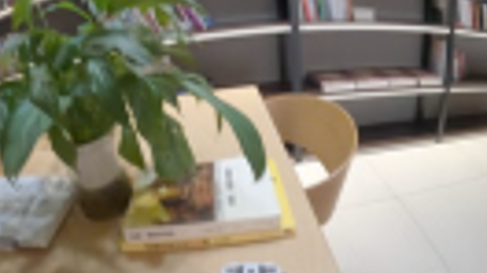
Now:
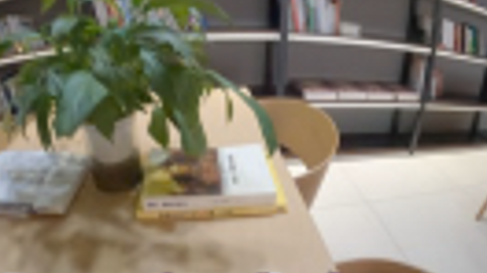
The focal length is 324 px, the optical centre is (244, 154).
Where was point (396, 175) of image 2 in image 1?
[424, 164]
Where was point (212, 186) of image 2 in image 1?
[203, 210]
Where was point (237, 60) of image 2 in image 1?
[250, 57]
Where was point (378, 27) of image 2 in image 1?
[393, 10]
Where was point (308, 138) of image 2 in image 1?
[325, 136]
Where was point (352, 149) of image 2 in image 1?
[377, 141]
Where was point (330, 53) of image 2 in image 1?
[345, 41]
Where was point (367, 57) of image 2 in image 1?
[384, 42]
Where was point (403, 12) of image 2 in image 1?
out of view
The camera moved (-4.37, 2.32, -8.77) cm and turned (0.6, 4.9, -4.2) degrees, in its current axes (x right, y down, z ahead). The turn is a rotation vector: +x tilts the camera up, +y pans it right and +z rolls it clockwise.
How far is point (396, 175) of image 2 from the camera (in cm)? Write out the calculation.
Match in image 1: (424, 164)
Lens distortion: too large to triangulate
Estimated depth: about 196.2 cm
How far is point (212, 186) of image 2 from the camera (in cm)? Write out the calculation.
Match in image 1: (203, 210)
Lens distortion: small
Without the rotation = (203, 210) rotated by (-0.6, -4.9, 4.2) degrees = (170, 210)
Shift in x = 170 - 212 = -42 px
Pixels from centre = 170 - 244 = -74 px
Depth = (focal length * move right - pixels from centre * move ahead) / shift = (324 * (-4.37) - (-74) * (-8.77)) / (-42) = (-1415.88 - 648.98) / (-42) = -2064.86 / (-42) = 49.2 cm
